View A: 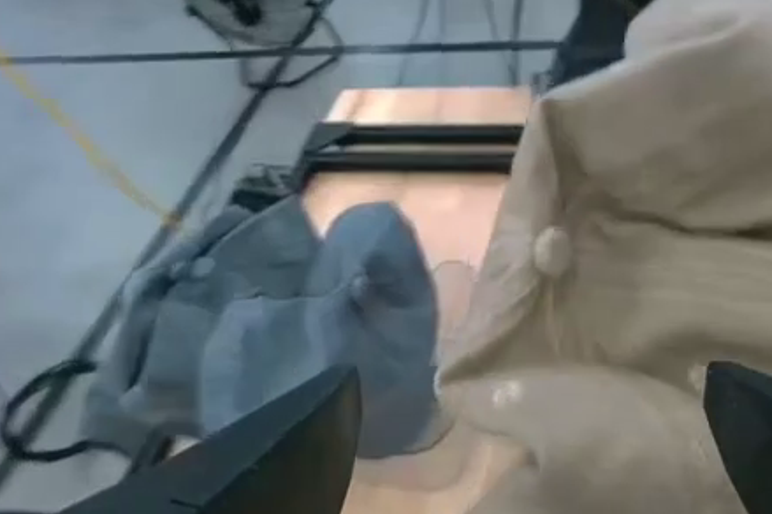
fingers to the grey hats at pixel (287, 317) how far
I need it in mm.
About 298 millimeters.
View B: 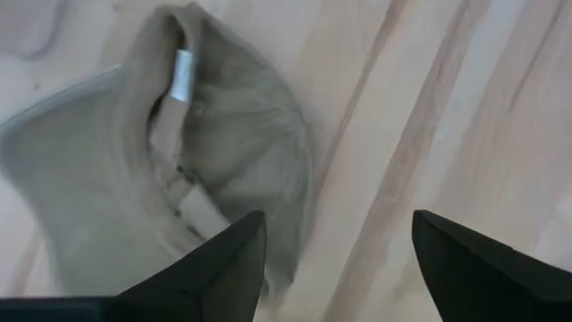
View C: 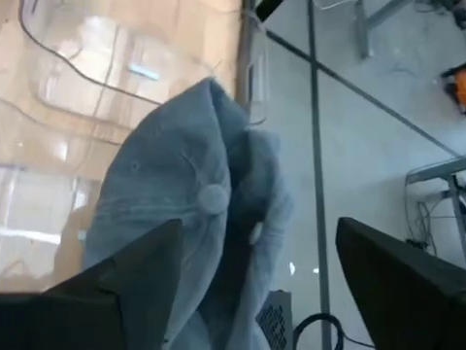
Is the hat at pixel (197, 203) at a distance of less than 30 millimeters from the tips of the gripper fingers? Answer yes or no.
No.
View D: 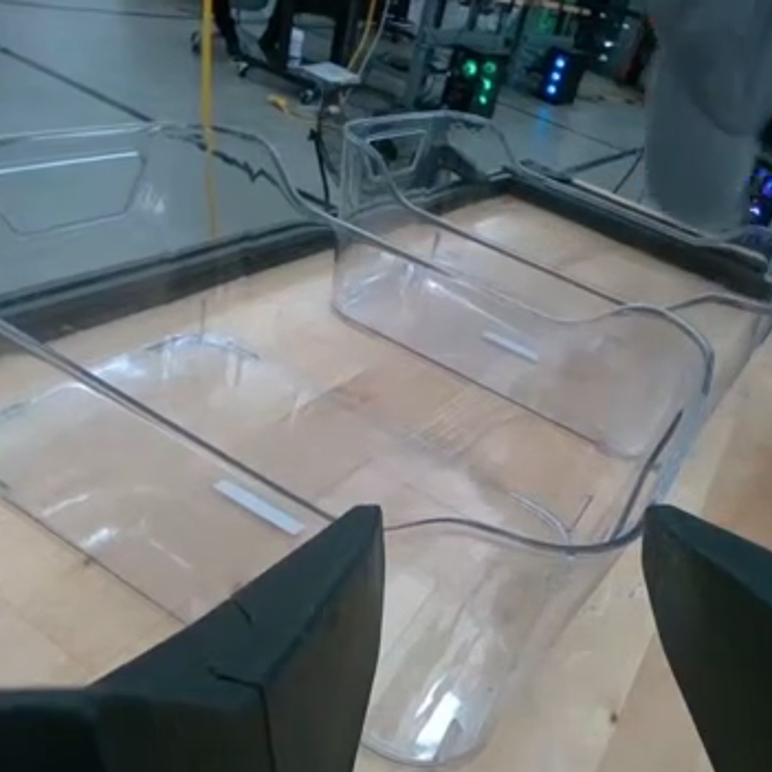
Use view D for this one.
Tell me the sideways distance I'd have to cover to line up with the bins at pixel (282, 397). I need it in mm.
Left: 89 millimeters.
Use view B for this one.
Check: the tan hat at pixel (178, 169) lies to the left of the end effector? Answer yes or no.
Yes.
